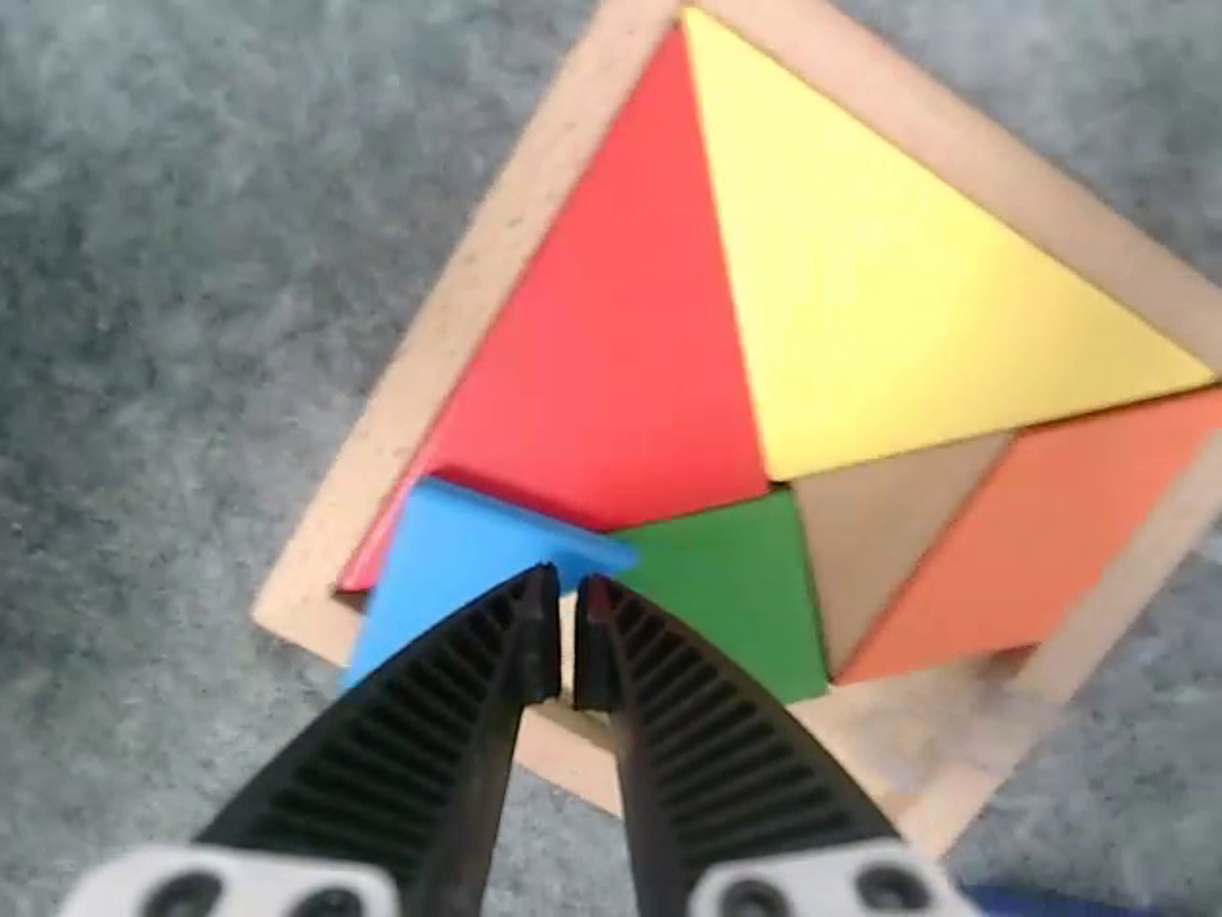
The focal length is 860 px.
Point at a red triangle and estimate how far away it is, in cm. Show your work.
Location: (600, 409)
Edges: (504, 305), (760, 460)
Apparent size = √((760 − 504)² + (460 − 305)²) = 299 px
Actual size ≈ 4.5 cm
Distance from the camera = focal length × actual size / apparent size = 860 × 4.5 / 299 = 12.9 cm
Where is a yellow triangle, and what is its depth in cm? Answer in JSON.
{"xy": [905, 323], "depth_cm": 12.8}
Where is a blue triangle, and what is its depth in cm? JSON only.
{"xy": [461, 543], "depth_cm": 13.1}
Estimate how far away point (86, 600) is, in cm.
14.3
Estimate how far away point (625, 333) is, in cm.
12.8
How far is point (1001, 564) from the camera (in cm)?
13.8
